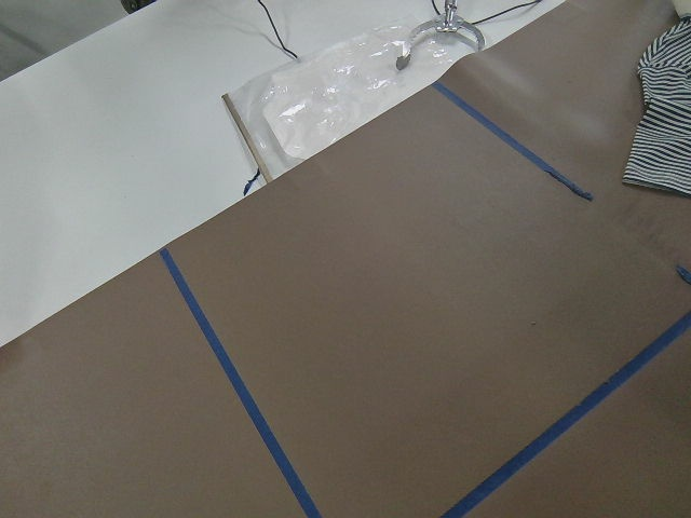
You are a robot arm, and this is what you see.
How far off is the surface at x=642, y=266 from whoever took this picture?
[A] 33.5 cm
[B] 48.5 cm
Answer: [B] 48.5 cm
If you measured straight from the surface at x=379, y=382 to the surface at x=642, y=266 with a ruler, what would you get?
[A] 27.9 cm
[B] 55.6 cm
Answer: [A] 27.9 cm
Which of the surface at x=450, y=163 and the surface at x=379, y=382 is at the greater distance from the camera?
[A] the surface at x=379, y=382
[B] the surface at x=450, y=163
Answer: [B] the surface at x=450, y=163
